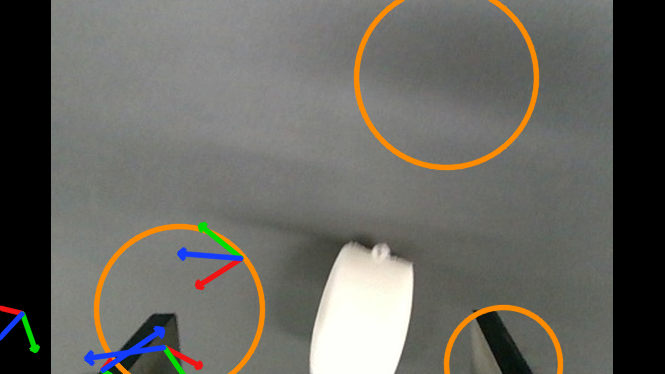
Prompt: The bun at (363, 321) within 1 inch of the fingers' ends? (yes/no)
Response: no

